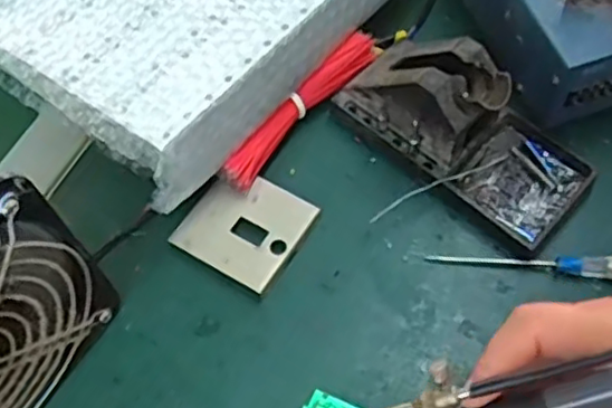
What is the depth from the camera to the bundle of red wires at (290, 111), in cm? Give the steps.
Edge pixels: (370, 35), (228, 182)
Physical span across the view ≈ 12.9 cm
Span in pixels = √((370 − 228)² + (182 − 35)²) = 204 px
Focal length ≈ 700 px
Distance = focal length × physical span / span in pixels = 700 × 12.9 / 204 = 44.3 cm
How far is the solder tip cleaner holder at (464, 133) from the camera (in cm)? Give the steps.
Edge pixels: (380, 54), (569, 216)
Physical span across the view ≈ 15.2 cm
Span in pixels = √((569 − 380)² + (216 − 54)²) = 249 px
Distance = focal length × physical span / span in pixels = 700 × 15.2 / 249 = 42.7 cm
